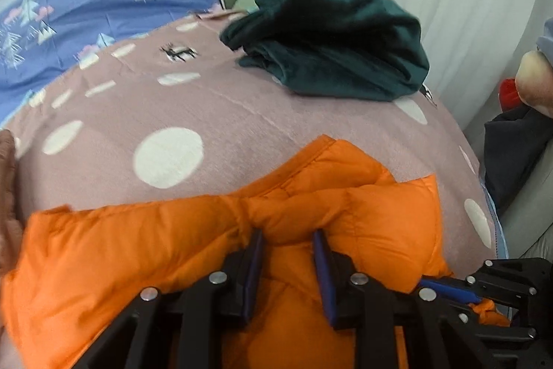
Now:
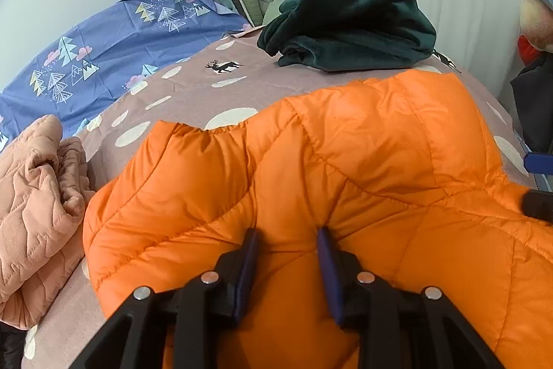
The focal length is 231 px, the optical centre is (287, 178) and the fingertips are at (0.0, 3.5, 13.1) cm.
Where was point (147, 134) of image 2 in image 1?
[71, 143]
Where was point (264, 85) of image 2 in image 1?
[217, 96]
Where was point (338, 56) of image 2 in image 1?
[314, 78]
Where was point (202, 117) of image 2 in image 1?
[132, 133]
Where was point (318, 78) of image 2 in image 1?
[283, 99]
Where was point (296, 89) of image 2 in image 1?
[253, 111]
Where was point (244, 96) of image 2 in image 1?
[189, 108]
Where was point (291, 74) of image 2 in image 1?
[251, 84]
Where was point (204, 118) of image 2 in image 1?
[135, 134]
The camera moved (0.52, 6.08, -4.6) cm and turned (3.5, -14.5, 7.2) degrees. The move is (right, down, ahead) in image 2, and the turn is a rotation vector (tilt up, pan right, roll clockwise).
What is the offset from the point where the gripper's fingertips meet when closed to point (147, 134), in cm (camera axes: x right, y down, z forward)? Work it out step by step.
Match in image 1: (71, 143)
Lens distortion: too large to triangulate
Depth ≈ 26.9 cm
Right of the camera ≈ -19.1 cm
Down from the camera ≈ -6.0 cm
From the fingertips = (right, down, depth) - fingertips = (-19.1, -6.0, 26.9) - (0.0, 3.5, 13.1) = (-19.1, -9.5, 13.8) cm
Between the fingers? no
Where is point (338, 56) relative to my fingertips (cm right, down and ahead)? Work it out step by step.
Match in image 1: (314, 78)
Lens distortion: too large to triangulate
Depth ≈ 26.9 cm
Right of the camera ≈ 6.8 cm
Down from the camera ≈ -16.0 cm
From the fingertips = (right, down, depth) - fingertips = (6.8, -16.0, 26.9) - (0.0, 3.5, 13.1) = (6.8, -19.5, 13.8) cm
Between the fingers? no
